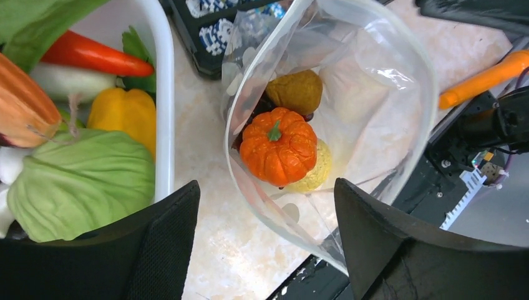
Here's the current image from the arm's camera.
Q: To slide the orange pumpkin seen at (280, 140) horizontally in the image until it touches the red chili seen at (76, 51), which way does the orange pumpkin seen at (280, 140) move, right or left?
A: Left.
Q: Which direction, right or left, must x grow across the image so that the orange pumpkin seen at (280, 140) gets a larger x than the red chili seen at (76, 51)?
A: Right.
